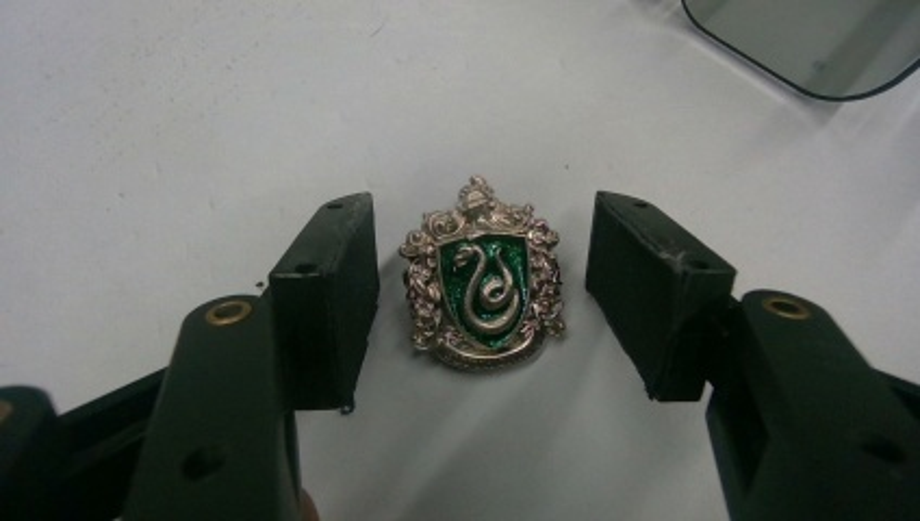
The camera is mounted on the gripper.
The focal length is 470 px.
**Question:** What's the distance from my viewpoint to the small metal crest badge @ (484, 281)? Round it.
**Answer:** 10 cm

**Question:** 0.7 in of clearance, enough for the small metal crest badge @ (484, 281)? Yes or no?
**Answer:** no

